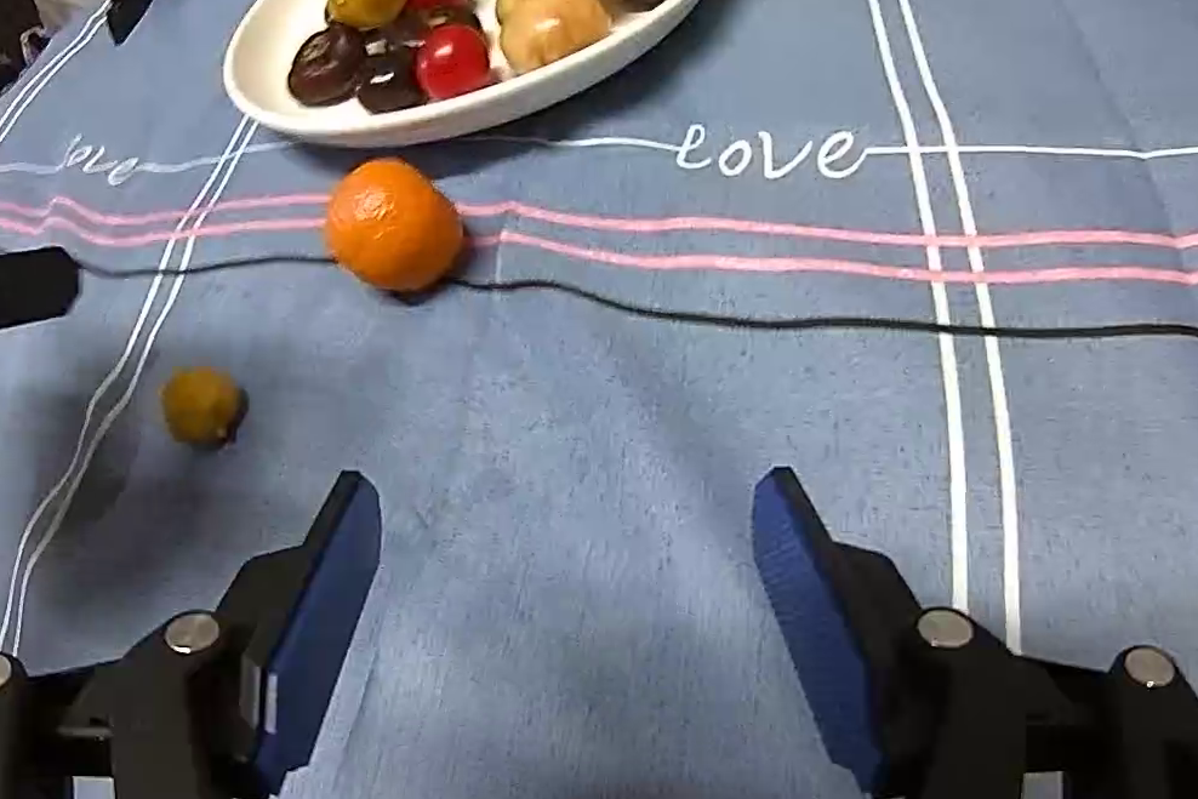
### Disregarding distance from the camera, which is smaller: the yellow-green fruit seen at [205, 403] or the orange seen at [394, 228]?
The yellow-green fruit

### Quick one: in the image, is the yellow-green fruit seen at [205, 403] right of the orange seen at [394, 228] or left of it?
Left

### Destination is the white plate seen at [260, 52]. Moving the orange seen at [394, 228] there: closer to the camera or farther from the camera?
Farther

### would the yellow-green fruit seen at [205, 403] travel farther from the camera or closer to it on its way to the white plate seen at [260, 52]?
Farther

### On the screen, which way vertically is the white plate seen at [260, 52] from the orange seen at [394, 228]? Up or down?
Up

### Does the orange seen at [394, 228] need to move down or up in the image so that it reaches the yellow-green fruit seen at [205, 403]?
Down

